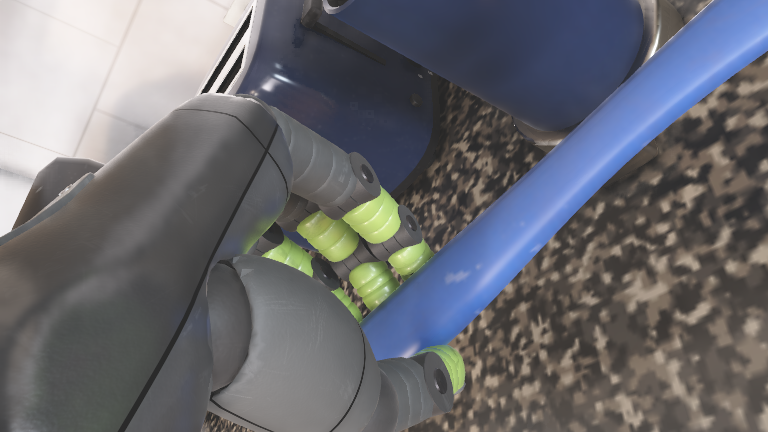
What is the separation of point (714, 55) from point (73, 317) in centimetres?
14.3

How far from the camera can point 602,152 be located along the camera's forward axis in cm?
15.2

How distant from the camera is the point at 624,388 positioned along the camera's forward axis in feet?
1.04

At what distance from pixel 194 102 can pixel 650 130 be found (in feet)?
0.36

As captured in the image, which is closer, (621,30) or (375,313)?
(375,313)

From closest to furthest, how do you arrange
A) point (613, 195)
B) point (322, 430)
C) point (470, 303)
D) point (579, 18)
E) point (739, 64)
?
1. point (322, 430)
2. point (739, 64)
3. point (470, 303)
4. point (579, 18)
5. point (613, 195)

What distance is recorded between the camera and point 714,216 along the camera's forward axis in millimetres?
309

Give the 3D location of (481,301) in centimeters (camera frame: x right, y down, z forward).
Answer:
(2.9, 2.5, 17.4)

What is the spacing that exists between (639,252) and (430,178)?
0.809ft

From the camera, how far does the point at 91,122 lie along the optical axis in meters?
0.98

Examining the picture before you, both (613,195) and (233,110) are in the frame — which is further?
(613,195)

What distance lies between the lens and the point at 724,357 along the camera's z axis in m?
0.28

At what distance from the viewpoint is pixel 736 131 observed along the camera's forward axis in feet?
1.03

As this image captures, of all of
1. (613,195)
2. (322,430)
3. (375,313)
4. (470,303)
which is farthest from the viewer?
(613,195)

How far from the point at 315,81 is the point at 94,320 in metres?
0.44

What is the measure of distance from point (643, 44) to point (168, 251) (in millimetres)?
341

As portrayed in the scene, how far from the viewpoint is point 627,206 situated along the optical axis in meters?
0.36

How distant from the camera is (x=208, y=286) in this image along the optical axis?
0.315ft

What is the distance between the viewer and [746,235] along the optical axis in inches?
11.49

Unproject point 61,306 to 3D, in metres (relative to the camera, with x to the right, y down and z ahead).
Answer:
(-0.040, 0.011, 0.074)

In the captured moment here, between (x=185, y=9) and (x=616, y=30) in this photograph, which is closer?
(x=616, y=30)

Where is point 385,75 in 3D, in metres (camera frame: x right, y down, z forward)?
(0.001, -0.130, 0.544)
